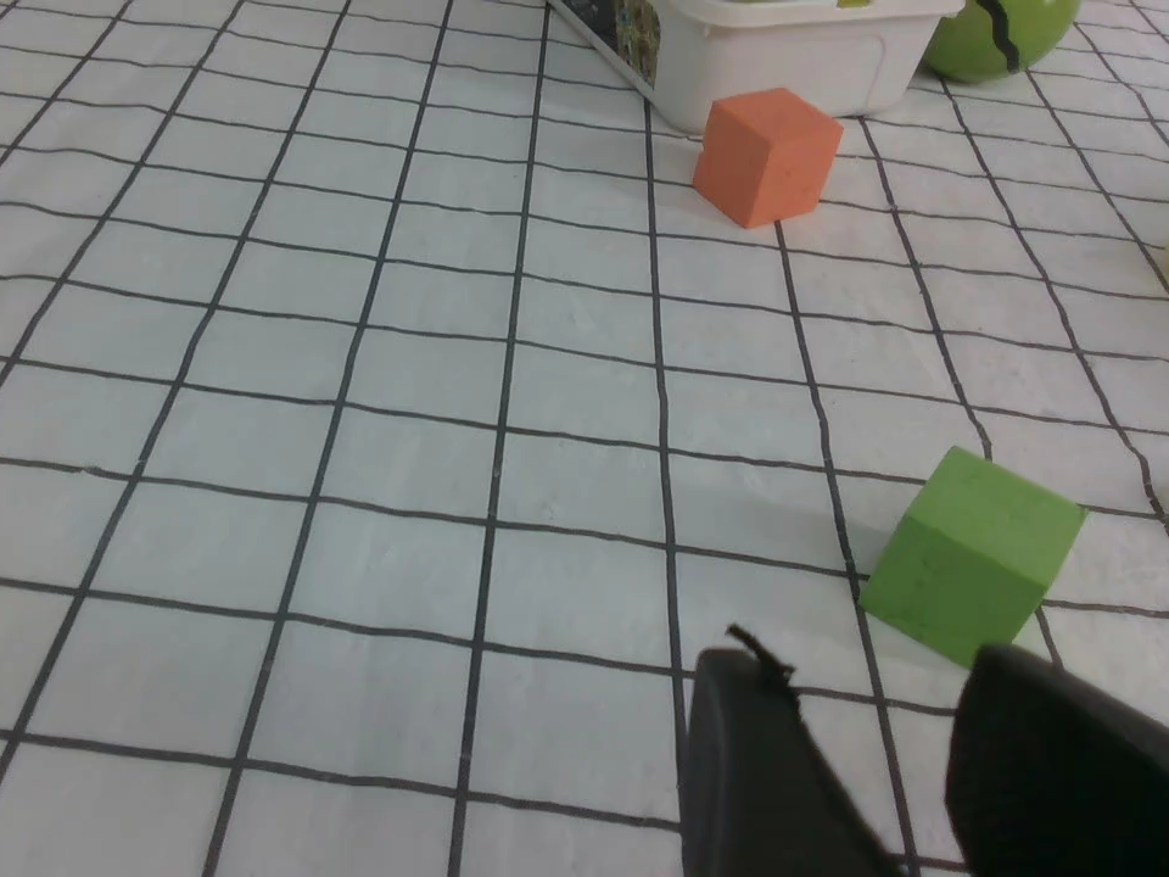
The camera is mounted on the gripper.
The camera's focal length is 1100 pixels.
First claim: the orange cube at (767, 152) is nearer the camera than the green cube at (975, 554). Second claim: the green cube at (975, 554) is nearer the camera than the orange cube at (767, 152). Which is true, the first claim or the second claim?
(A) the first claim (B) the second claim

B

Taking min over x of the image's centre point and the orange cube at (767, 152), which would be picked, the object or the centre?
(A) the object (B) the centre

B

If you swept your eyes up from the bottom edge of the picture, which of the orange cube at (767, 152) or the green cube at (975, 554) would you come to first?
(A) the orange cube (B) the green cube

B

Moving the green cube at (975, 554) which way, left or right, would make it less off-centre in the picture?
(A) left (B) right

A

